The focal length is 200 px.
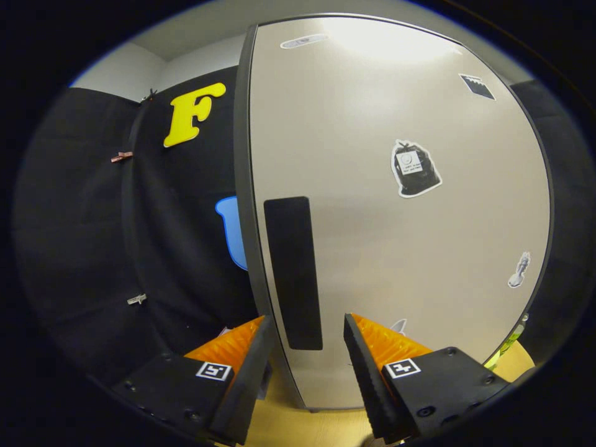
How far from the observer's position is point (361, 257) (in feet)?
0.491

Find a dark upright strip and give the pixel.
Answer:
[293,273]

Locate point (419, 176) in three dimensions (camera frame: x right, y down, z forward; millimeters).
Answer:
(94, -44, 135)

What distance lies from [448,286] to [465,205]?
87 millimetres

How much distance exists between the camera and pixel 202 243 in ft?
2.254

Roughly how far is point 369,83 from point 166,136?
85.1 centimetres

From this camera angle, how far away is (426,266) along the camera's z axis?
14.4 cm

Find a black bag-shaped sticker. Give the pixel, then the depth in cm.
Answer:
(415, 169), 13.5 cm

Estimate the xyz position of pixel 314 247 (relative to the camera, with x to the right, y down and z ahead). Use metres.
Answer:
(0.012, 0.021, 0.151)

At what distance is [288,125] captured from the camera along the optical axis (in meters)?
0.143

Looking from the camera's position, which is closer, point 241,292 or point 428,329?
point 428,329

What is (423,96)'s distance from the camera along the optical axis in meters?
0.122

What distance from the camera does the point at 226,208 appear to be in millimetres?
665

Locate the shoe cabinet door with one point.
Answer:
(404, 248)

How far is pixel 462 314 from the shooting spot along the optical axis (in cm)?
14.3

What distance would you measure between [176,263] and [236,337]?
0.745m

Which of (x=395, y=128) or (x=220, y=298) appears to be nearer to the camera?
(x=395, y=128)

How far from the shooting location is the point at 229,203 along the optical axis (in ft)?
2.176

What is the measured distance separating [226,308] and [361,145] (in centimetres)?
79.6
